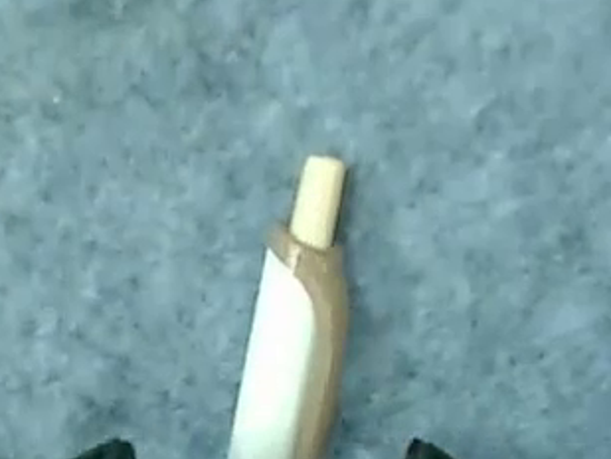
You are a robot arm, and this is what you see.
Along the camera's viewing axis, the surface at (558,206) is 126 millimeters out.
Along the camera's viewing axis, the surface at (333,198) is 121 millimeters out.
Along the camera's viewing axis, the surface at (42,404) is 131 millimeters out.
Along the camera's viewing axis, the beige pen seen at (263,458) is 126 millimeters out.
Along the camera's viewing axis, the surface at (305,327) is 121 millimeters out.
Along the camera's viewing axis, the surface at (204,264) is 126 millimeters out.
